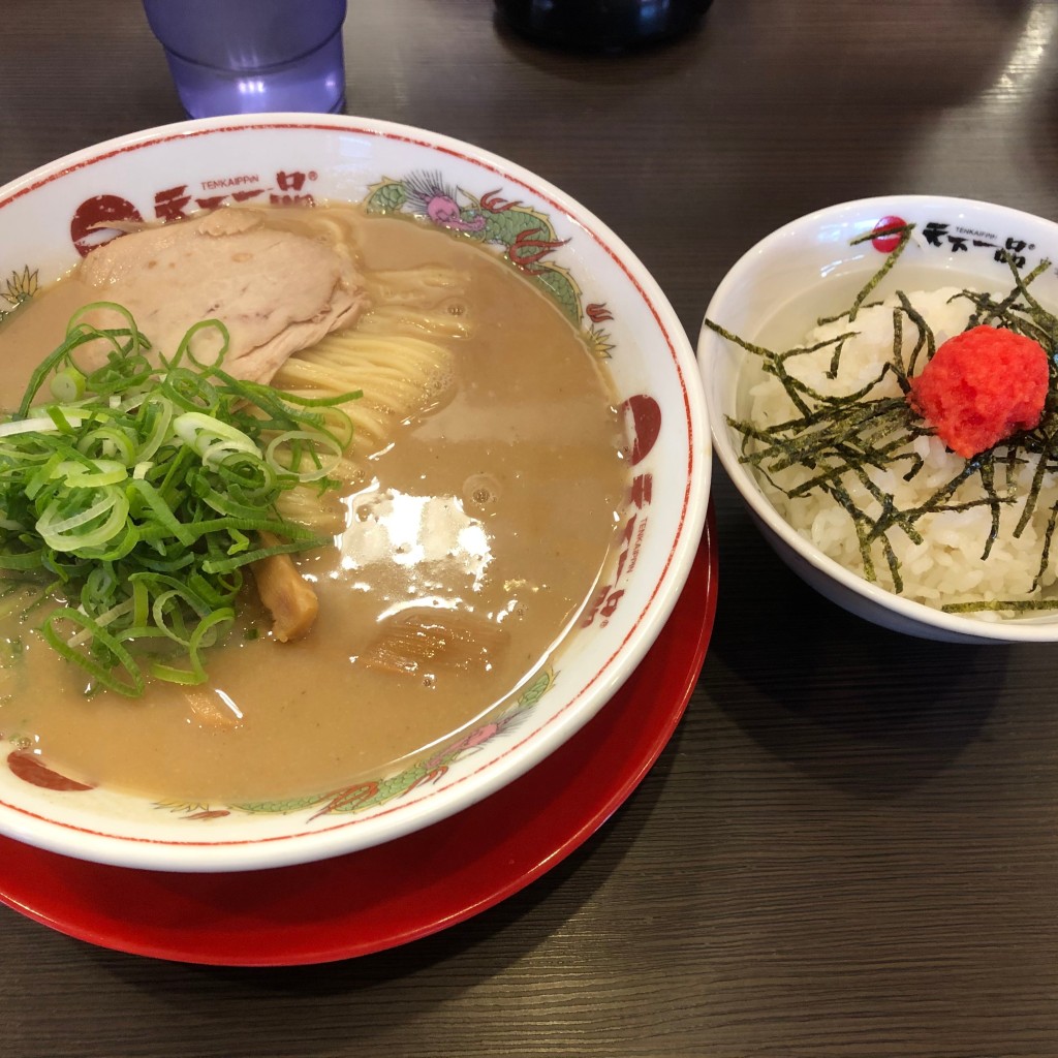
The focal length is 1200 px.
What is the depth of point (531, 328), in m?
0.340
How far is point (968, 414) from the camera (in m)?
0.304
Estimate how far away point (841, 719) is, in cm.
31.8
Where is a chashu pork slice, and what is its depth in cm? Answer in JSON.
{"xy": [228, 287], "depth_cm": 33.6}
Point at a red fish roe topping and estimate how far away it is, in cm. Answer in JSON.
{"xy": [982, 389], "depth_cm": 29.9}
